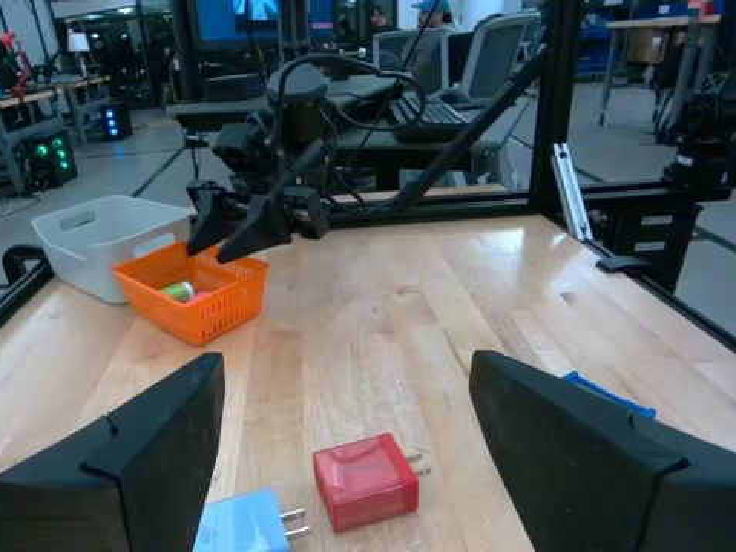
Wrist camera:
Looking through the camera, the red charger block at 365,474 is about 303 millimetres away.
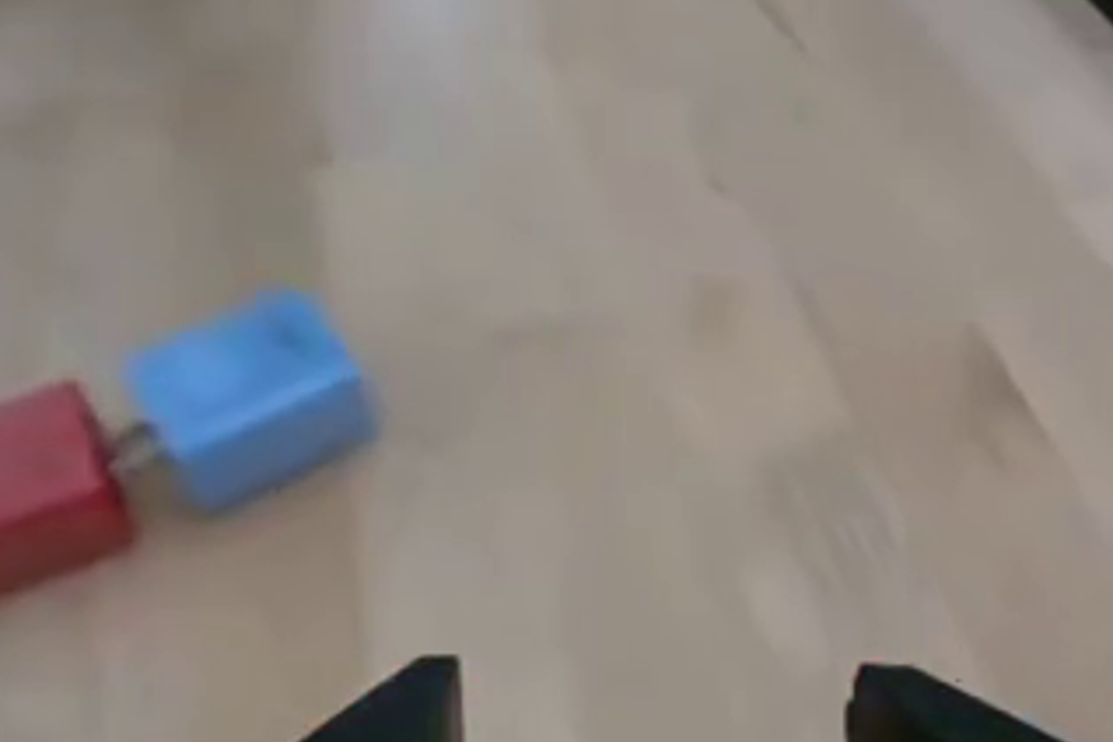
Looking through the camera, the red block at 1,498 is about 285 millimetres away.
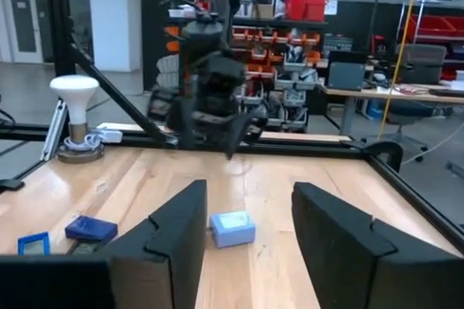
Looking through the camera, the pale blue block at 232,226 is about 422 millimetres away.
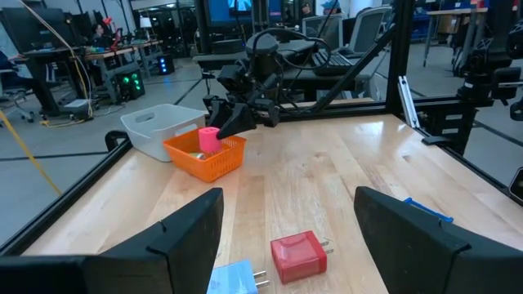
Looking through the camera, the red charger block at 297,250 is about 305 millimetres away.
